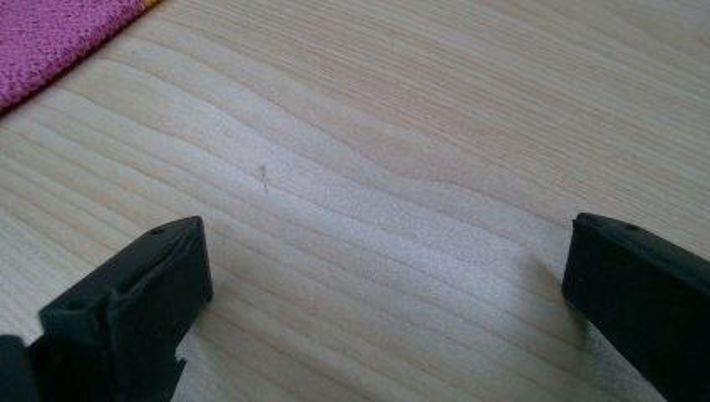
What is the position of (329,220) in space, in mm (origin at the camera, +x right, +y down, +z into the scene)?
(-7, 5, 105)

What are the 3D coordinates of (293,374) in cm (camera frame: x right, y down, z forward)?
(-1.4, 4.2, 8.8)

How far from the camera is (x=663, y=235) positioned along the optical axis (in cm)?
10.3

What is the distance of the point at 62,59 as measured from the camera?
13.1 cm

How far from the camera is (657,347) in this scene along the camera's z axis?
64 millimetres

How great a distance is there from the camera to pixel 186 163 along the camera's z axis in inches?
4.49

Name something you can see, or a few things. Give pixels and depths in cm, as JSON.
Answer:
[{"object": "garment", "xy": [51, 39], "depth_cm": 13.5}]

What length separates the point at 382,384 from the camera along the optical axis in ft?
0.28

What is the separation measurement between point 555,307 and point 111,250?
0.399 ft

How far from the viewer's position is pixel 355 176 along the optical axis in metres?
0.11

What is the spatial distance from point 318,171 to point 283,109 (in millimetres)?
28

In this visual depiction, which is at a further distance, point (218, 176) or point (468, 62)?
point (468, 62)

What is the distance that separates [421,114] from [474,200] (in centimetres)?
3.5

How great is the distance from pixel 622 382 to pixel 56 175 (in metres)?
0.17

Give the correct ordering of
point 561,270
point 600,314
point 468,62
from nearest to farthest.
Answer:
point 600,314, point 561,270, point 468,62

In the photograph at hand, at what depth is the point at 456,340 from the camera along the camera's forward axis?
0.09 metres

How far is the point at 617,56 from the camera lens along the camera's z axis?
133mm

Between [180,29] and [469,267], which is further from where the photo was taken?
[180,29]
